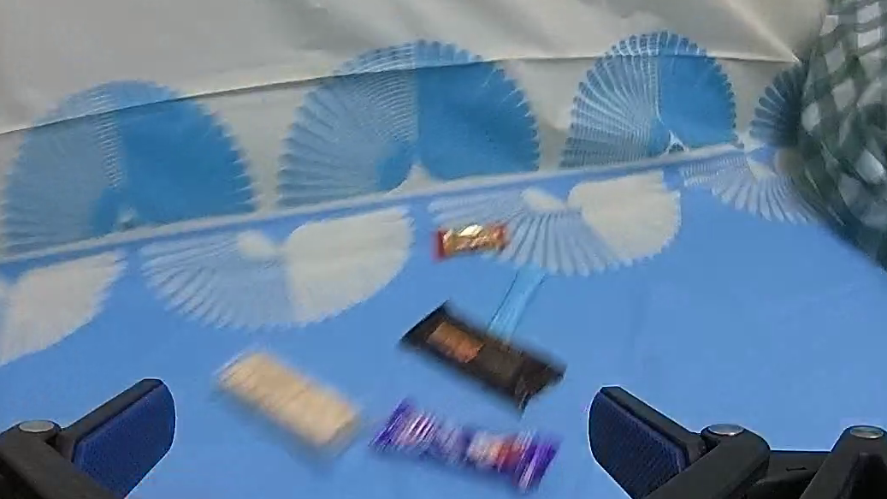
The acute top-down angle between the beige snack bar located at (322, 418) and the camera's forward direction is 55°.
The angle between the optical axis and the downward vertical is 55°.
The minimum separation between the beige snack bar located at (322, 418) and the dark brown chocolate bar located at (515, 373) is 8.7 cm.
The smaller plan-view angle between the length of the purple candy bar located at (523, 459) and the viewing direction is 67°.
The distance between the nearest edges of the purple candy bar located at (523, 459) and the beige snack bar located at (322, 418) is 1.5 cm.
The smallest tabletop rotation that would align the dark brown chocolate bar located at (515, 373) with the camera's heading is 50°.
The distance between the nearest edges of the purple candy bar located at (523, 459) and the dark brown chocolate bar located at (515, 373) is 4.5 cm.
